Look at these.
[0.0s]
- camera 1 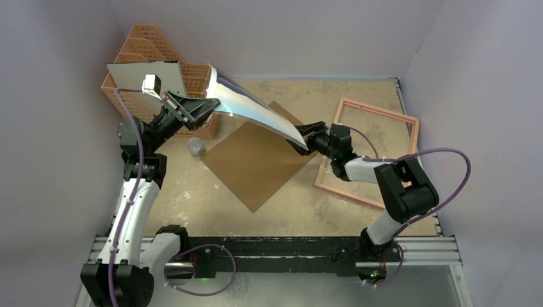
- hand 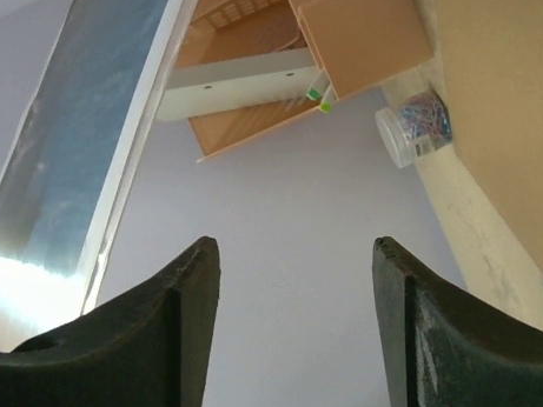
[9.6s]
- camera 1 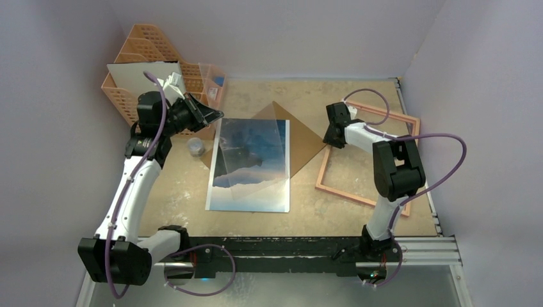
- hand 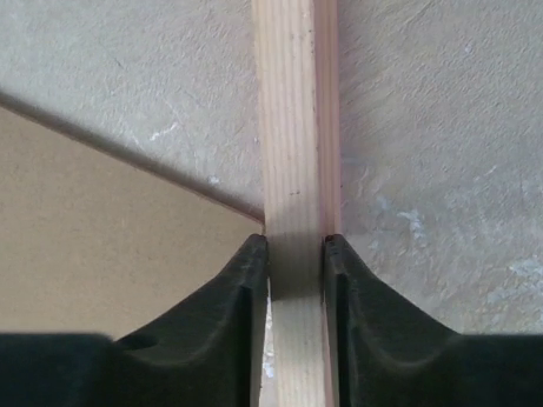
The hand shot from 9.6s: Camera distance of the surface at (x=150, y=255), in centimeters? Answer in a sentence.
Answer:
The camera sees the surface at (x=150, y=255) at a depth of 16.5 centimeters.
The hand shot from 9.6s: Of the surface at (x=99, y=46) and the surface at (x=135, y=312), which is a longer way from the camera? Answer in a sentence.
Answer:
Between the surface at (x=99, y=46) and the surface at (x=135, y=312), the greater distance from the camera belongs to the surface at (x=135, y=312).
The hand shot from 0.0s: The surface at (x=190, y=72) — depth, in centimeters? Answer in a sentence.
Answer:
The camera is separated from the surface at (x=190, y=72) by 51.5 centimeters.
